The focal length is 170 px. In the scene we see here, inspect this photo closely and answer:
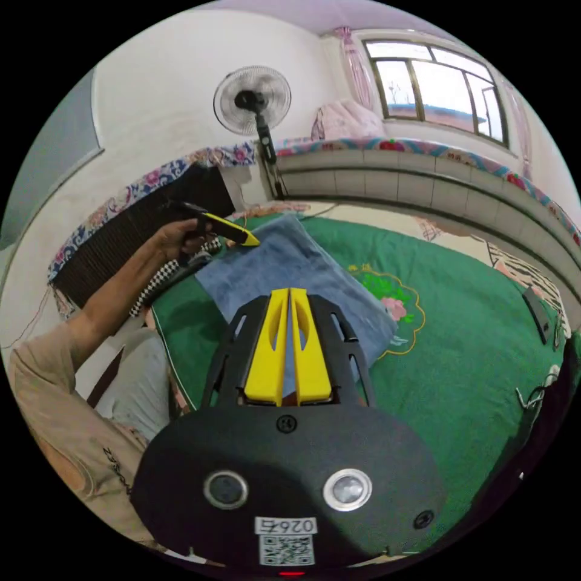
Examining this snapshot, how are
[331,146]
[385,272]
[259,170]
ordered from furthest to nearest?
[259,170] > [331,146] > [385,272]

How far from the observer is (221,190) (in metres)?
1.406

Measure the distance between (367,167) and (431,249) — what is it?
43.46 inches

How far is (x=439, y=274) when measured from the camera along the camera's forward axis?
0.489 meters

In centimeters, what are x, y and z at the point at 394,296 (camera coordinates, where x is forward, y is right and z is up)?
(49.5, 33.0, -0.5)

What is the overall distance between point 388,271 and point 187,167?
169.6 centimetres

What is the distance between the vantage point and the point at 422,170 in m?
0.896

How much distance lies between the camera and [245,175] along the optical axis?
1604 millimetres

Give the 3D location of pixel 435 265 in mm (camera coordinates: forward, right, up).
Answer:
(519, 557, 116)

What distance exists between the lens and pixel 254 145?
56.58 inches

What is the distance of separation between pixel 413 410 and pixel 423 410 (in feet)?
0.084

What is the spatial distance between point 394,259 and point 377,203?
42.67 inches

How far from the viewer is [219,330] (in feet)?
1.845

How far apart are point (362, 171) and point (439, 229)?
0.940 meters

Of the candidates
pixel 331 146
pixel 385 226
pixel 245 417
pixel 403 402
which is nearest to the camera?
pixel 245 417

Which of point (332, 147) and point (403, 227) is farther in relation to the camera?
point (332, 147)

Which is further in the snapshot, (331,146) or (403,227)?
(331,146)

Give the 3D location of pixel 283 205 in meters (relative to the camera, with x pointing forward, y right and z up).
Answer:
(1.331, -0.076, 0.761)

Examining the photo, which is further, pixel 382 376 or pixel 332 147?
pixel 332 147

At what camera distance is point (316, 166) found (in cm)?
143.2

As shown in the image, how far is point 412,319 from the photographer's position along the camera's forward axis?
1.391ft

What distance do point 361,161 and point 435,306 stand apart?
1.431 meters

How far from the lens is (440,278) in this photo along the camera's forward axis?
0.480 meters
